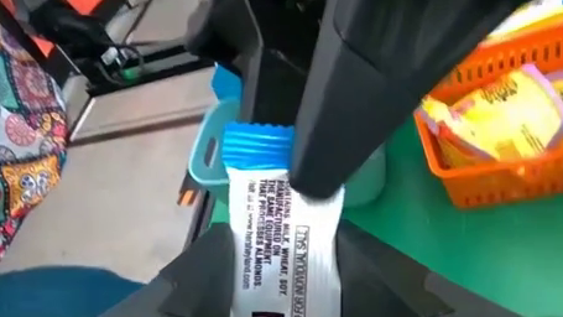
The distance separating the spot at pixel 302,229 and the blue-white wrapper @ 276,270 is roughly 1.2 centimetres.
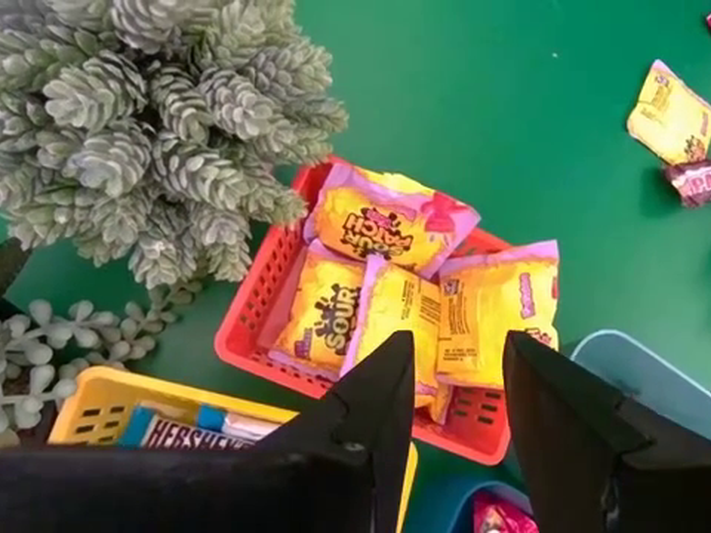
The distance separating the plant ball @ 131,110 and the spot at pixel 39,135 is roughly 2.9 centimetres.
